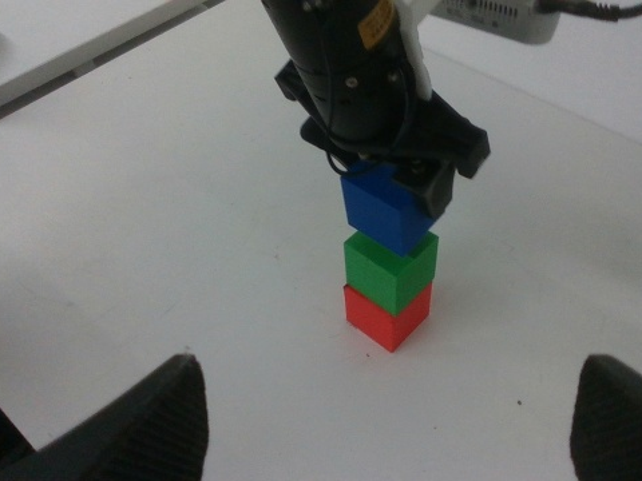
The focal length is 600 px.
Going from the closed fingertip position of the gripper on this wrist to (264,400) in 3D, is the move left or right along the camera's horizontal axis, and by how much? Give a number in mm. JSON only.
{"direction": "left", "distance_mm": 57}

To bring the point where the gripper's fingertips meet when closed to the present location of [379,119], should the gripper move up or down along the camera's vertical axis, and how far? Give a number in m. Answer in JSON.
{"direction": "up", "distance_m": 0.094}

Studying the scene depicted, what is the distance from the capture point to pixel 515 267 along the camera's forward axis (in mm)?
536

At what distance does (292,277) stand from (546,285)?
0.225 meters

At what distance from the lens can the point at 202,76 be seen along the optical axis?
734 mm

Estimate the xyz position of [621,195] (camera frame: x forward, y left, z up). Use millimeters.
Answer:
(584, -297, 44)

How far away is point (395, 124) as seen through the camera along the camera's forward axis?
0.319 m

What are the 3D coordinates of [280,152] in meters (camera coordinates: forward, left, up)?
(0.644, 0.043, 0.093)

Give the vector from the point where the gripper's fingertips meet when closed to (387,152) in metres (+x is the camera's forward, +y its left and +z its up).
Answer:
(0.209, -0.022, 0.079)

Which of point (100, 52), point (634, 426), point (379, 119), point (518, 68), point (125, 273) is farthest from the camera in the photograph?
point (100, 52)

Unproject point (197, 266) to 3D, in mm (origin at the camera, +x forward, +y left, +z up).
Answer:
(558, 112, -24)

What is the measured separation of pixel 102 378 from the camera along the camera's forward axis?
1.619 feet

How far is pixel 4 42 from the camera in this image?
2.625 ft

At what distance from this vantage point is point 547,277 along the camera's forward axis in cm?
52.8

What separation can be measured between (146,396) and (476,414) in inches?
15.67

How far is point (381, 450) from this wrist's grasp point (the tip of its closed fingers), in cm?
34.7

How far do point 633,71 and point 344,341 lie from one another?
395 mm

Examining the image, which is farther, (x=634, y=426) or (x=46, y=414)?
(x=46, y=414)

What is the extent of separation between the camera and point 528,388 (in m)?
0.463

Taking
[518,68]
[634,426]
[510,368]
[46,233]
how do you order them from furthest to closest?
[518,68] > [46,233] > [510,368] > [634,426]

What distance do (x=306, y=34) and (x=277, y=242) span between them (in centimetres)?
31.9

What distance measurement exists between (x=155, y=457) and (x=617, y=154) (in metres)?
0.635

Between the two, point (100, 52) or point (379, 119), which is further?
point (100, 52)

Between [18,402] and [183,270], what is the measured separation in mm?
164

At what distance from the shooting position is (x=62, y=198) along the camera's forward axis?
2.039 ft

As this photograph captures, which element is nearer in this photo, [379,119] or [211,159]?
[379,119]

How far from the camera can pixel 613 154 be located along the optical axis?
2.035 feet
